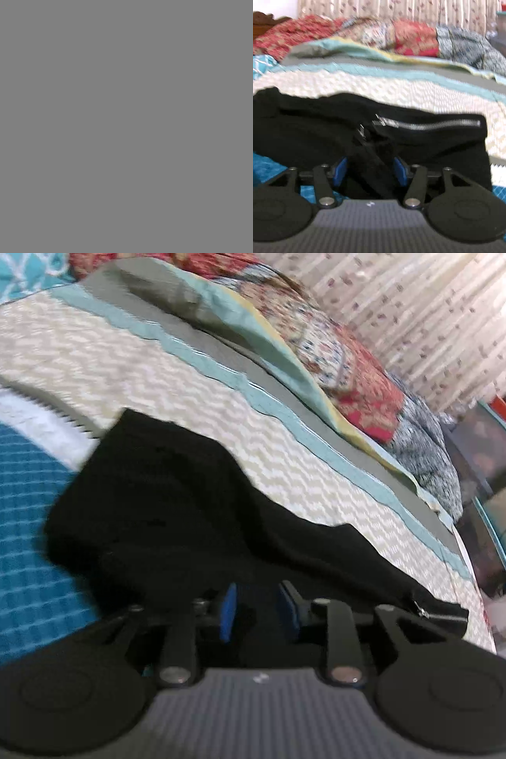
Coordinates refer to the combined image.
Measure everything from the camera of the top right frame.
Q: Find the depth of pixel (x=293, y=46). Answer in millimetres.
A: It's roughly 816 mm from the lens.
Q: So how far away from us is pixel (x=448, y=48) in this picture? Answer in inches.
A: Roughly 25.1 in.
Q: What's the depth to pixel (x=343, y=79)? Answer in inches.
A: It's 19.5 in away.
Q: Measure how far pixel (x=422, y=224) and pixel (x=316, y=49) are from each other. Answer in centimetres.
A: Close to 99.3 cm.
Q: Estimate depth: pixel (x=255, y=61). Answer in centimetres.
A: I'd say 63.9 cm.
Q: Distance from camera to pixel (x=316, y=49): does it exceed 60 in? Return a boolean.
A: false
